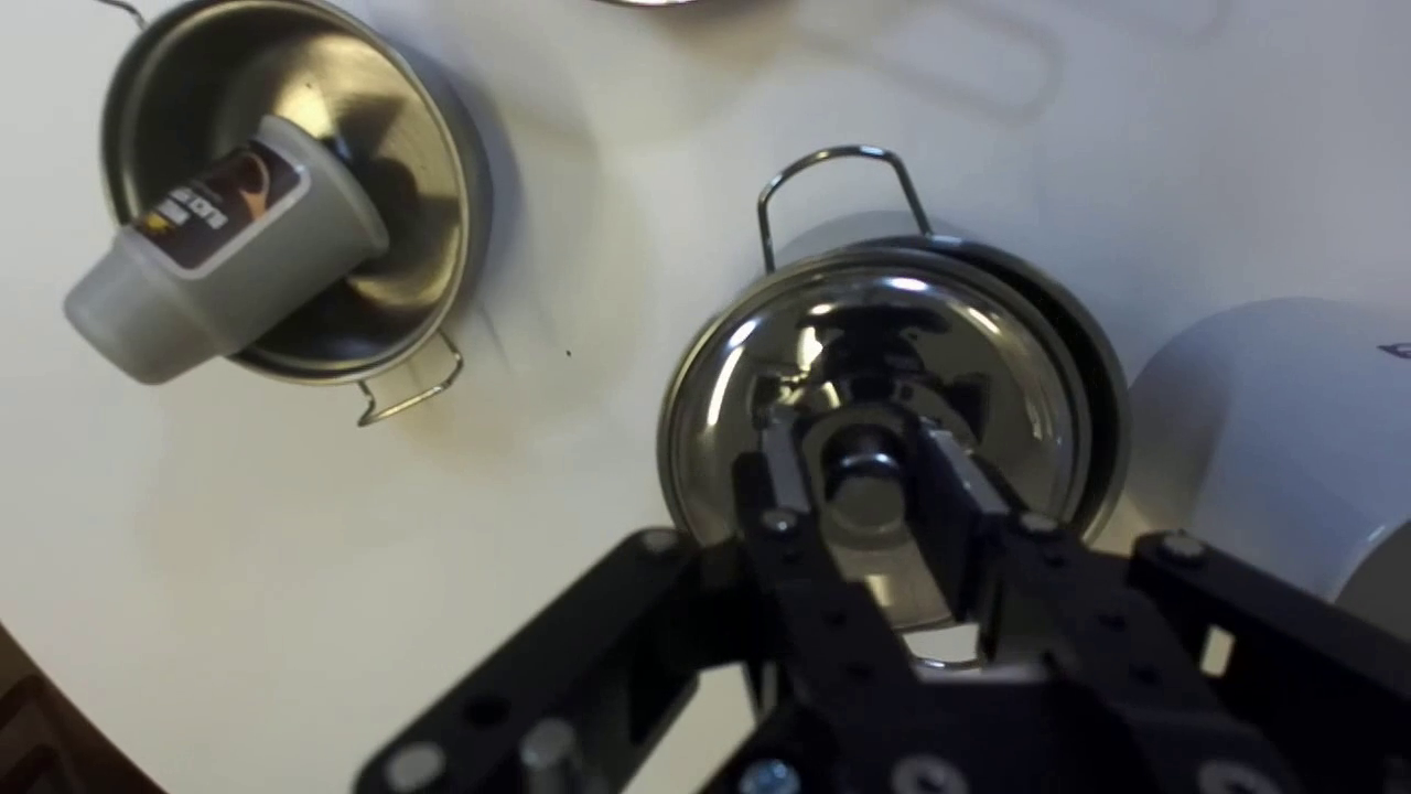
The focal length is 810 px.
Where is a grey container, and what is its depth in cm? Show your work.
Location: (259, 248)
Edges: (101, 353), (346, 168)
Apparent size = √((346 − 101)² + (353 − 168)²) = 307 px
Physical size ≈ 7.3 cm
Distance = focal length × physical size ÷ apparent size = 810 × 7.3 ÷ 307 = 19.3 cm
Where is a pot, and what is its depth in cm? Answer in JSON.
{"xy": [1107, 414], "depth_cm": 18.2}
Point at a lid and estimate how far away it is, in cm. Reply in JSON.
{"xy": [883, 342], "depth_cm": 17.7}
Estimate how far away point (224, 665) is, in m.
0.322
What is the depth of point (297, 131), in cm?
20.5
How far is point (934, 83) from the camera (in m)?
0.215
